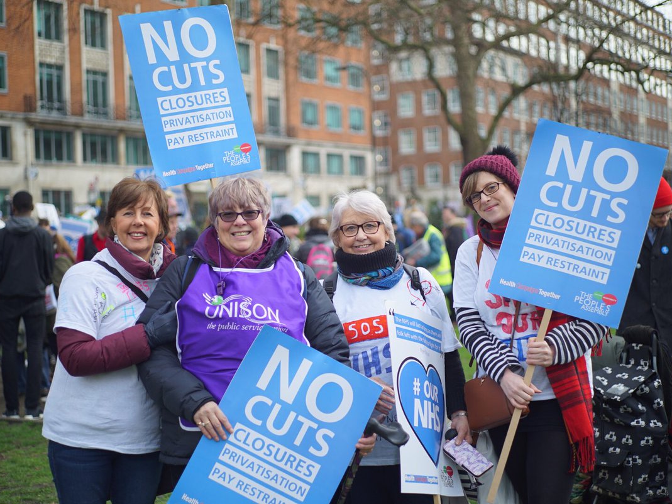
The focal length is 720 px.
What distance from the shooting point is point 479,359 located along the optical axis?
3.19 metres

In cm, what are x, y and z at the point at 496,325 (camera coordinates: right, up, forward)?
(73, -33, 325)

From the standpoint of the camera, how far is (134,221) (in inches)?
121

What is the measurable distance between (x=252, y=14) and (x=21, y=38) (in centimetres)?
526

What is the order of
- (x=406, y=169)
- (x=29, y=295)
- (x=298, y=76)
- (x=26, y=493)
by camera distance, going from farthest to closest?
(x=406, y=169) > (x=298, y=76) > (x=29, y=295) > (x=26, y=493)

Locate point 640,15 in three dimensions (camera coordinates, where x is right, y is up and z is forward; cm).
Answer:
(554, 431, 1317)

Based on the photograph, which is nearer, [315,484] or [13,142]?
[315,484]

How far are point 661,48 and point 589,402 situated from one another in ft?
41.8

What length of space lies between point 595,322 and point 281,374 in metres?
1.37

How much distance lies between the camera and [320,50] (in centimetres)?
1803

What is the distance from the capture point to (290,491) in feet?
8.78

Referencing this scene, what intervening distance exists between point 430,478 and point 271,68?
160ft

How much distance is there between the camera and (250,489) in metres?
2.67

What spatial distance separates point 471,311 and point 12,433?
511 cm

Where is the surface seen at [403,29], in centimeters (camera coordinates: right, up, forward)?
(168, 554, 1791)

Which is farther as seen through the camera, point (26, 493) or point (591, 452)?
point (26, 493)

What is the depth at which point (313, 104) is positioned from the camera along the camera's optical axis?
53.1m

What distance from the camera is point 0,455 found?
19.7ft

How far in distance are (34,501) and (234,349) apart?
3.09 m

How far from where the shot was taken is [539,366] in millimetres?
3159

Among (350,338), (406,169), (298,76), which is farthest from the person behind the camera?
(406,169)

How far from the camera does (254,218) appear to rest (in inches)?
117
